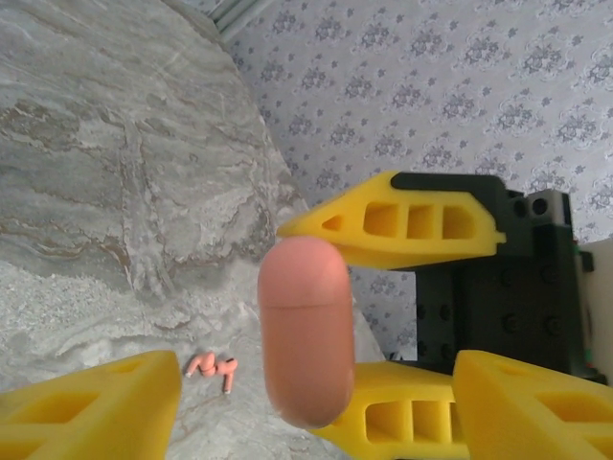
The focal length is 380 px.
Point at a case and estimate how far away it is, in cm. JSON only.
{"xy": [305, 331], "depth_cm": 7.7}
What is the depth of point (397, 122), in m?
0.66
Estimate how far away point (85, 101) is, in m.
0.36
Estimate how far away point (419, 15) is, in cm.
60.4
